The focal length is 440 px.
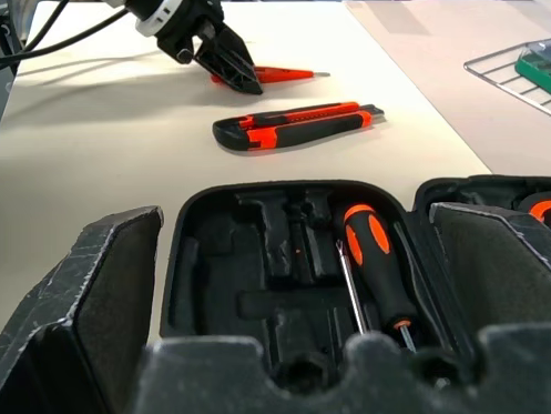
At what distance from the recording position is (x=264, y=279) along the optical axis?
0.242 meters

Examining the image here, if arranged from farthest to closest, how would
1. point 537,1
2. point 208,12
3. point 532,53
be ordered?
point 537,1 > point 532,53 > point 208,12

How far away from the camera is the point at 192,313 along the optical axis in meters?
0.213

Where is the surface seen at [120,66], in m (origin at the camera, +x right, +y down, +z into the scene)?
(-0.151, -0.138, 0.425)

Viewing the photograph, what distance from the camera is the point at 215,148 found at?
1.128 feet

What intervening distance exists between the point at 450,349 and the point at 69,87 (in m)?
0.369

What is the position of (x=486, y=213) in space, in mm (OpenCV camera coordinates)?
(39, 1, 80)

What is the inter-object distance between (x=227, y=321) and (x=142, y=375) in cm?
17.8

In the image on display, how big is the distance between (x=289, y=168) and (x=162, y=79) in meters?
0.171

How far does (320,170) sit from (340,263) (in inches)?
4.08

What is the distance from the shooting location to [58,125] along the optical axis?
34.8 cm

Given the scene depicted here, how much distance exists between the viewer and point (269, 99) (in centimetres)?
40.3

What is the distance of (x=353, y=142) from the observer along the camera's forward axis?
0.363 meters

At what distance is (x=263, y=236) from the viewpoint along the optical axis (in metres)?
0.257

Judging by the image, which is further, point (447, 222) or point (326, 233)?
point (326, 233)

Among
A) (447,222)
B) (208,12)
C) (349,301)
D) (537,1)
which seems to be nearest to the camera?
(447,222)

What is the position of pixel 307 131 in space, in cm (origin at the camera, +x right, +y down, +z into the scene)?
(2.6, -5.9, 34.6)

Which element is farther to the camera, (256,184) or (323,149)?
(323,149)

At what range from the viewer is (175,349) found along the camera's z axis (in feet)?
0.165

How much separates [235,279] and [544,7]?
2.280 ft

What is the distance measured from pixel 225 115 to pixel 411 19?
1.138 feet

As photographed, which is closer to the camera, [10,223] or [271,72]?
[10,223]

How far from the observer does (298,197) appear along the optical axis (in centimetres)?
27.6
